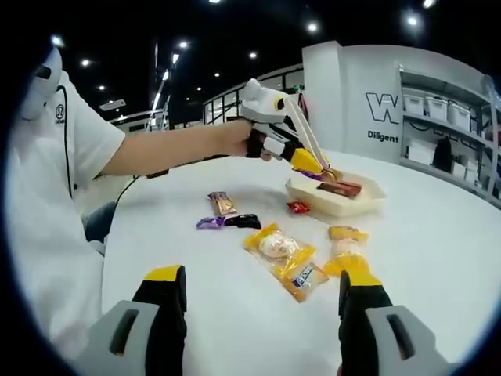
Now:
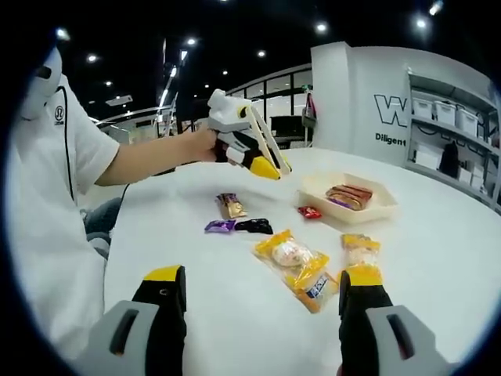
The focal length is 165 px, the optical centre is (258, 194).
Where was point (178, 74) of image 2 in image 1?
[170, 77]
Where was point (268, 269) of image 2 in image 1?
[256, 260]
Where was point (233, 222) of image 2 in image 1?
[223, 218]
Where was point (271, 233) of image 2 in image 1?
[259, 227]
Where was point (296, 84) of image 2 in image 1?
[288, 84]
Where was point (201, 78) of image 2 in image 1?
[193, 81]
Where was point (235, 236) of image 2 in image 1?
[225, 232]
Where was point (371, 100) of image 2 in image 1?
[362, 98]
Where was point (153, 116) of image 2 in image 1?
[146, 120]
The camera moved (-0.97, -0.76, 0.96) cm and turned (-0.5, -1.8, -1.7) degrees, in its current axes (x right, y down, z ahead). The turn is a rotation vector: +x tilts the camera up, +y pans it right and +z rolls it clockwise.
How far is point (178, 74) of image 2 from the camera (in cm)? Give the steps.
Same point in image 1: (170, 77)
Lens distortion: too large to triangulate
Depth: about 72.4 cm
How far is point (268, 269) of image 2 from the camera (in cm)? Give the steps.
Same point in image 1: (256, 260)
Lens distortion: too large to triangulate
Depth: about 15.9 cm
